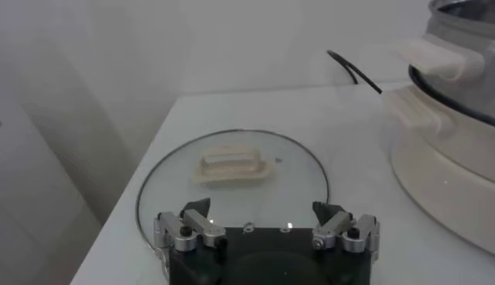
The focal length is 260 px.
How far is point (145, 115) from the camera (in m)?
0.689
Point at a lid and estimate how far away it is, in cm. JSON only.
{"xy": [268, 200], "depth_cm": 35.5}
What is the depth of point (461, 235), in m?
0.283
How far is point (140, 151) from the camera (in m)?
0.755
